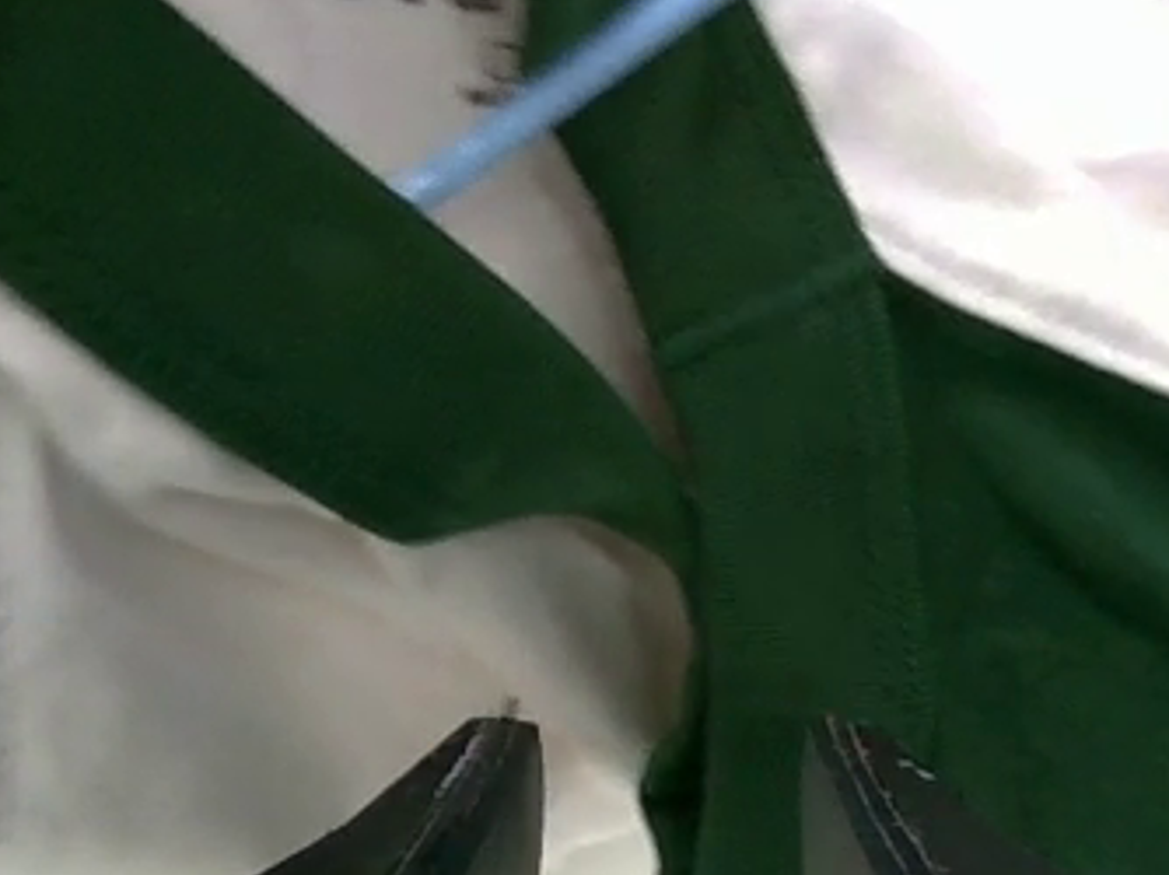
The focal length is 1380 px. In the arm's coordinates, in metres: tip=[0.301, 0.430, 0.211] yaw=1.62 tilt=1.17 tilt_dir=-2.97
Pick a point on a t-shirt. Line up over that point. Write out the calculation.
T-shirt: pixel (29, 390)
Going straight down, the gripper lands at: (699, 771)
Offset right in the picture ≈ -0.033 m
Offset up in the picture ≈ 0.021 m
Picture right, in the arm's axes = (cos(yaw), sin(yaw)) = (cos(1.62), sin(1.62)) = (-0.049, 0.999)
Picture up, in the arm's axes = (-sin(yaw), cos(yaw)) = (-0.999, -0.049)
Move = offset right * picture right + offset up * picture up = -0.033 * (-0.049, 0.999) + 0.021 * (-0.999, -0.049) = (-0.019, -0.034) m
Goal = tip + move = (0.301, 0.430) + (-0.019, -0.034) = (0.282, 0.396) m
Length of the move = sqrt((-0.019)^2 + (-0.034)^2) = 0.039 m
Lined up before the move (within 0.02 m)? 0.039 >= 0.02, so no
